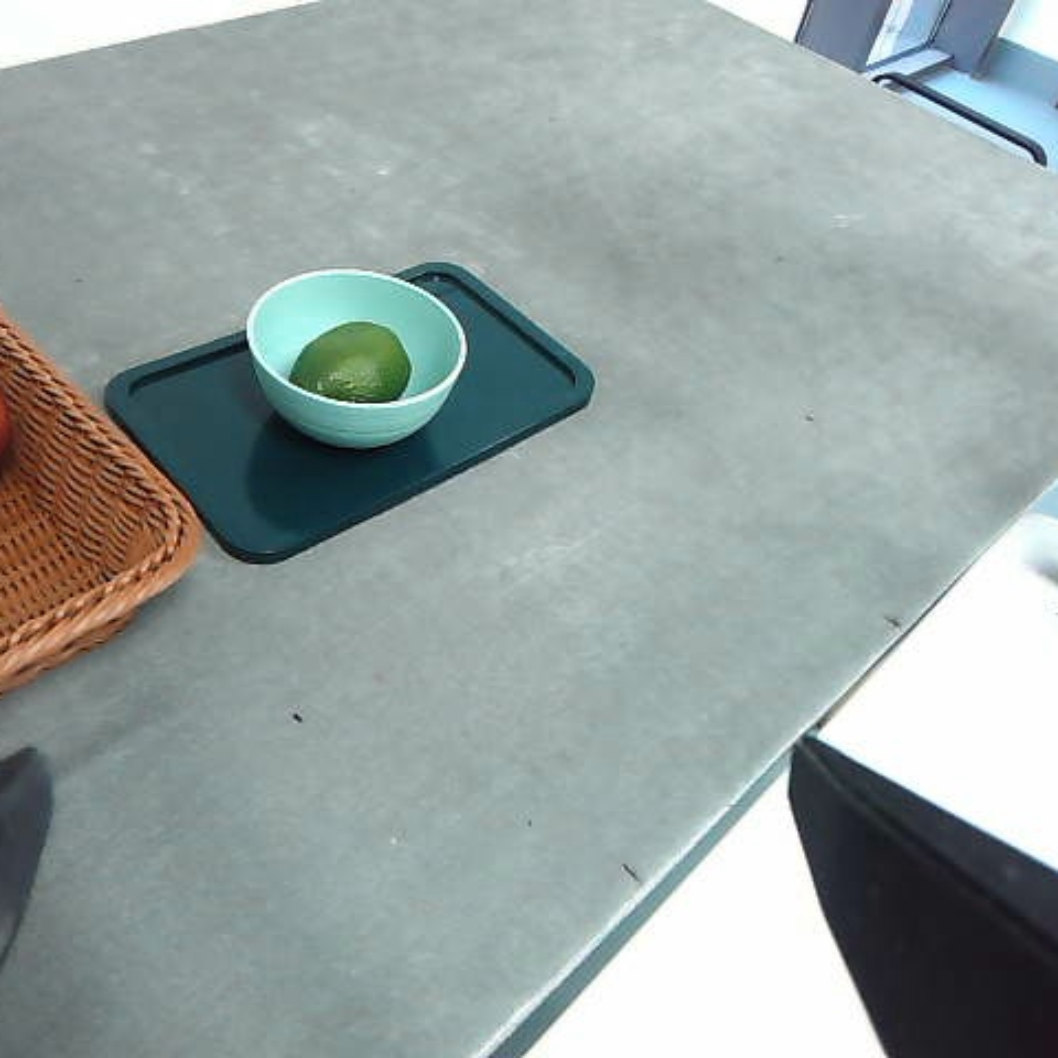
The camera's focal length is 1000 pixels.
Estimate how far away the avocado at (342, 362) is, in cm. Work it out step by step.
Real size ≈ 6.3 cm
Endpoints: (296, 362), (408, 362)
Size in pixels = 408 - 296 = 112 px
Depth = focal length × real size / size in pixels = 1000 × 6.3 / 112 = 56.2 cm
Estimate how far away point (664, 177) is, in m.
0.829
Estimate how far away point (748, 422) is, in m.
0.632
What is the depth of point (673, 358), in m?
0.667
